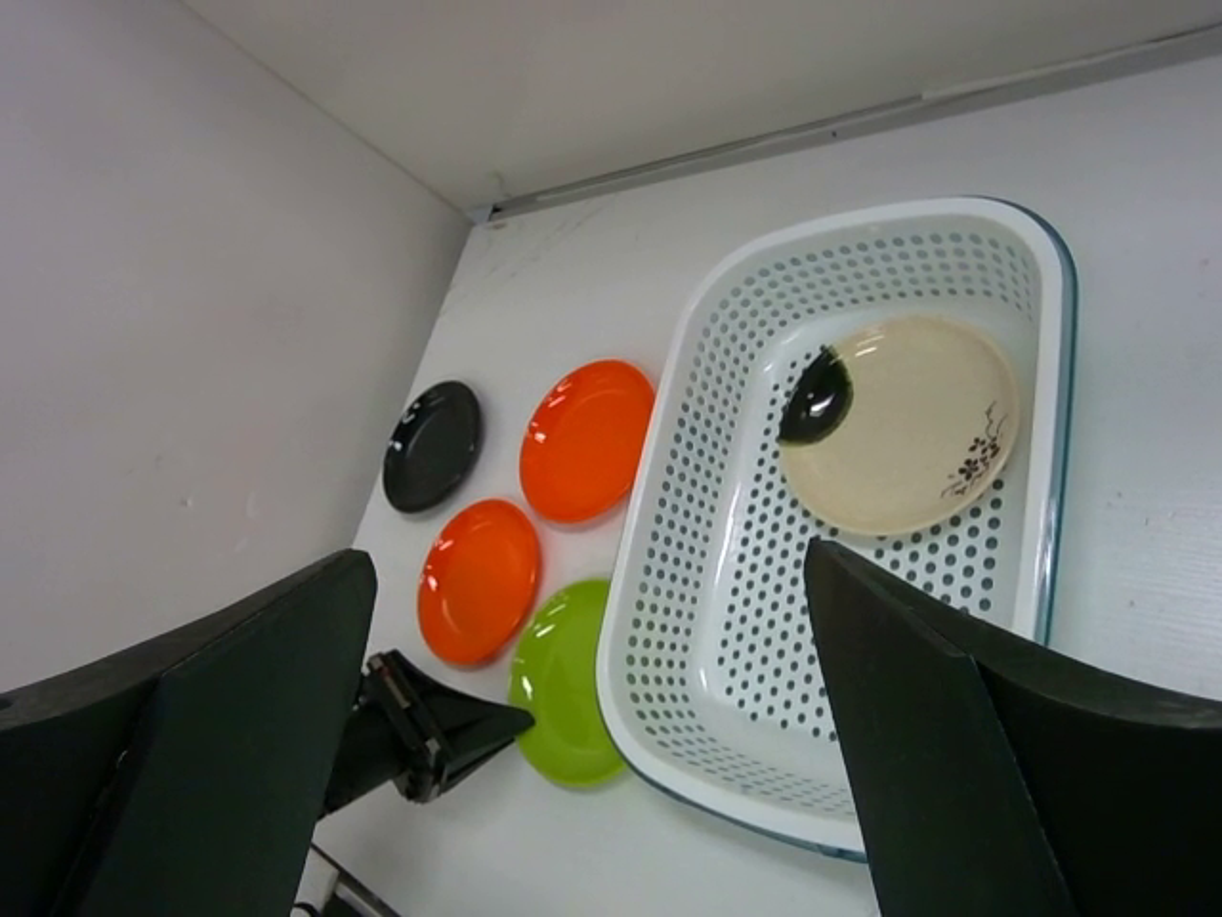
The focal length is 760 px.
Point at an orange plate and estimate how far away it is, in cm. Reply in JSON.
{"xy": [478, 591], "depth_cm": 68.0}
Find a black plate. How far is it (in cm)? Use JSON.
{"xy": [440, 434], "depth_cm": 80.4}
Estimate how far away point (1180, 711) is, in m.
0.065
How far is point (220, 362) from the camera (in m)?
0.778
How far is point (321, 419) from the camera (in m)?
0.860
